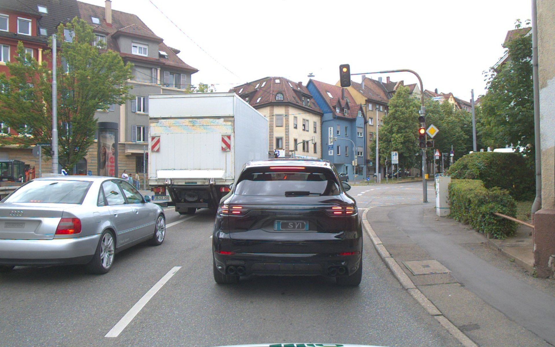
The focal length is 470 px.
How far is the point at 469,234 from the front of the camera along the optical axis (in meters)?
9.48

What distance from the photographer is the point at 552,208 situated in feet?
20.6

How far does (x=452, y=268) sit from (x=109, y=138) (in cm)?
3100

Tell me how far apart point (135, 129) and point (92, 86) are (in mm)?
25814

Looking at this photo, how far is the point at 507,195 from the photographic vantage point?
899cm

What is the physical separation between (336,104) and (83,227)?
244ft

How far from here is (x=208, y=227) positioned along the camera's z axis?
1225cm

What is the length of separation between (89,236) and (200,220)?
7534 millimetres

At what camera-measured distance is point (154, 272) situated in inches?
270

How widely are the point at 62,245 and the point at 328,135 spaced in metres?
73.7

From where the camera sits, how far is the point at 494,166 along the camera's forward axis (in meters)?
15.9

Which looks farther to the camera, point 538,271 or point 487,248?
point 487,248

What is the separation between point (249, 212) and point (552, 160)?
4.16 meters

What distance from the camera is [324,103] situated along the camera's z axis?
3113 inches

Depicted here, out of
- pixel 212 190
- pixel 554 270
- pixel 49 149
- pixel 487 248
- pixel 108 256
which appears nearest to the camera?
pixel 554 270

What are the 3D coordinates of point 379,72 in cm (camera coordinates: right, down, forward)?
(451, -433, 2164)

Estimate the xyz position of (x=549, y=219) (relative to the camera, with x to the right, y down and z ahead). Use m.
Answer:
(3.58, 0.63, 6.24)

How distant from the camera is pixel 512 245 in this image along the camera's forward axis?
769 cm

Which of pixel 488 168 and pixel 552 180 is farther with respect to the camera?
pixel 488 168

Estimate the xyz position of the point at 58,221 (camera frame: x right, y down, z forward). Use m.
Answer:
(-2.89, 0.63, 6.04)

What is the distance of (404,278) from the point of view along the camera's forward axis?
6.77 metres

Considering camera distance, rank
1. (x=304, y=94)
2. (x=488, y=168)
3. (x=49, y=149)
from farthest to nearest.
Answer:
(x=304, y=94), (x=49, y=149), (x=488, y=168)

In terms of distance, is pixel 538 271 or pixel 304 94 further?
pixel 304 94
